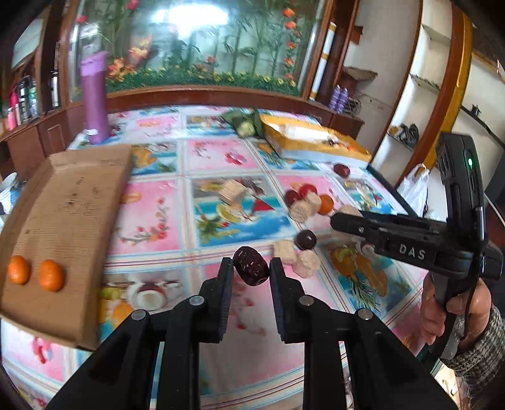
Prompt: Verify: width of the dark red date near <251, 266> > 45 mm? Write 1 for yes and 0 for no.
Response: 0

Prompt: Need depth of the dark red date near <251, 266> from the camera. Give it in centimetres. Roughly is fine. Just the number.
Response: 12

